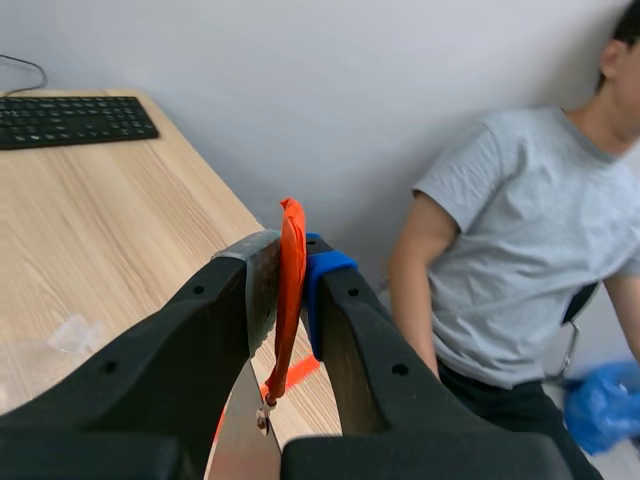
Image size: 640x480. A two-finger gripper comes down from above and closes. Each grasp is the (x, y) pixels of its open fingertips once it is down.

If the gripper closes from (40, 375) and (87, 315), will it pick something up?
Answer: Yes

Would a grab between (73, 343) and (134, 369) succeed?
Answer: No

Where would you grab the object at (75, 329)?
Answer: [[50, 333], [115, 353]]

